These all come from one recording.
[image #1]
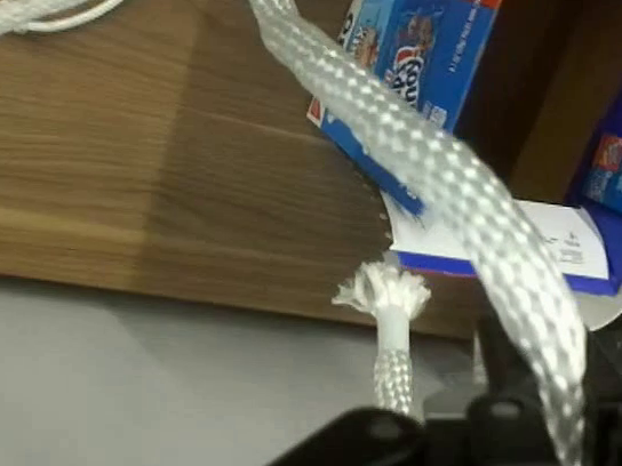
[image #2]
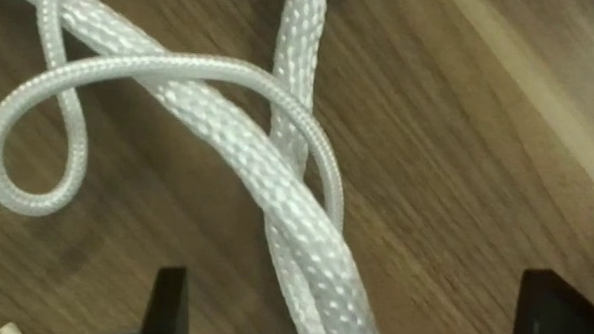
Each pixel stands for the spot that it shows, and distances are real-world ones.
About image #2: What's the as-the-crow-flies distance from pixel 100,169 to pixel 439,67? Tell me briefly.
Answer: roughly 12.4 centimetres
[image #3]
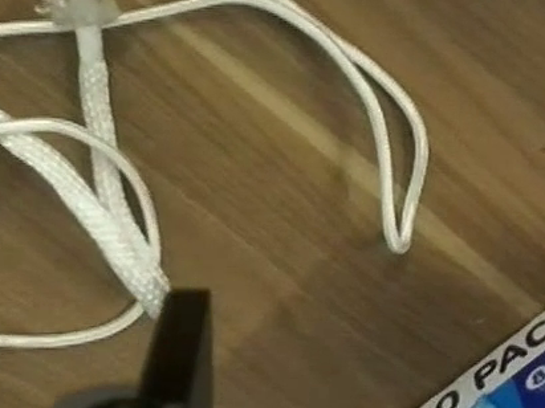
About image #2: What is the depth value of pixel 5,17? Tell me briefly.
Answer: Looks like 20.5 centimetres.
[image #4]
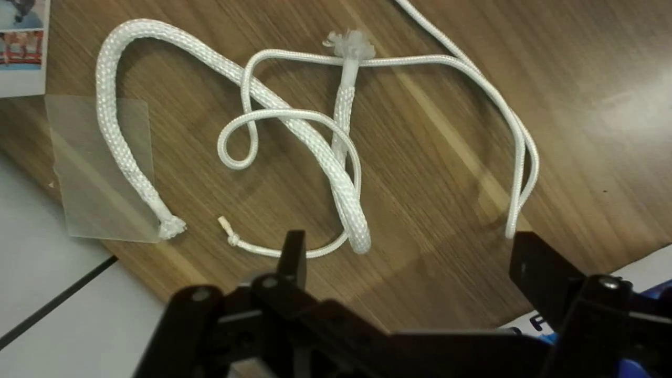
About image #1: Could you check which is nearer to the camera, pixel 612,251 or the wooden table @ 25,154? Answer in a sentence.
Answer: Pixel 612,251 is nearer.
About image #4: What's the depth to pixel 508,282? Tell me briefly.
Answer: About 35.2 centimetres.
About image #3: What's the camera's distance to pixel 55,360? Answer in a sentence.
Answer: It's 55.1 centimetres away.
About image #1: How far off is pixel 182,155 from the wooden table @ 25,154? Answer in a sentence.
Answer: That's roughly 11.3 centimetres.
